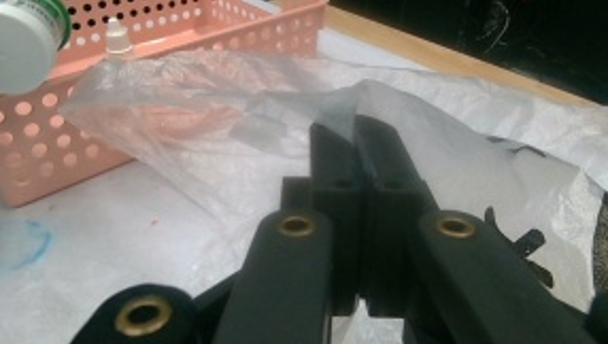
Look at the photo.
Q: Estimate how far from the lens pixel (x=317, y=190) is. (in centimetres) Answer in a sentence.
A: From where the picture was taken, pixel (x=317, y=190) is about 8.3 centimetres away.
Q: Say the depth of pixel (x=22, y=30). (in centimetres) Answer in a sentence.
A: Measured from the camera, pixel (x=22, y=30) is 20.1 centimetres away.
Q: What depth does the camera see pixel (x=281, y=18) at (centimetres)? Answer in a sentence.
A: The z-distance from the camera to pixel (x=281, y=18) is 36.3 centimetres.
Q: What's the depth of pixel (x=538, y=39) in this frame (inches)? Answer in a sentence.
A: Pixel (x=538, y=39) appears at a camera distance of 68.6 inches.
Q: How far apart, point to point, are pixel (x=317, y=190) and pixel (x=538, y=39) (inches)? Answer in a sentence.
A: The real-world distance between pixel (x=317, y=190) and pixel (x=538, y=39) is approximately 77.3 inches.
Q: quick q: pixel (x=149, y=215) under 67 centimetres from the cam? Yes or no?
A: Yes.
